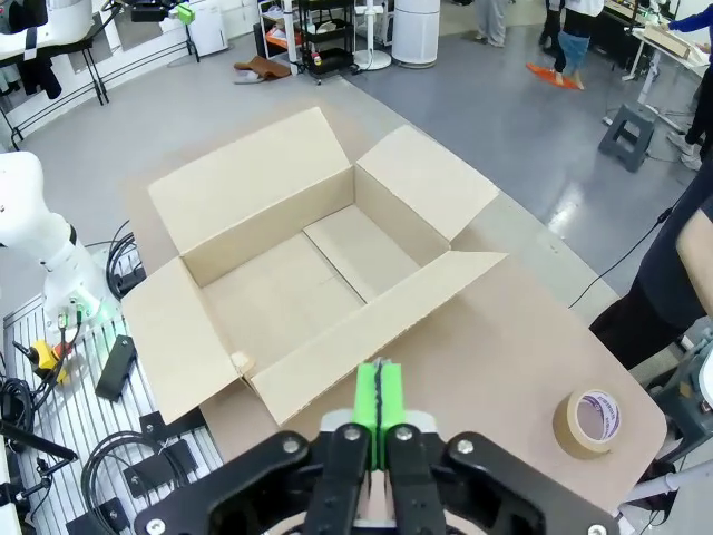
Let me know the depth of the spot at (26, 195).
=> roughly 20.4 in
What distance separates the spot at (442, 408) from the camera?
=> roughly 21.5 in
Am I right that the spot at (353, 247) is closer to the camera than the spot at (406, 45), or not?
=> yes
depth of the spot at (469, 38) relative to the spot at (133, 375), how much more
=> roughly 107.5 in
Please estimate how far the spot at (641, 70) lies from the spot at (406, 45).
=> roughly 116.0 in
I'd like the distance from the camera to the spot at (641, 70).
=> roughly 128.7 in
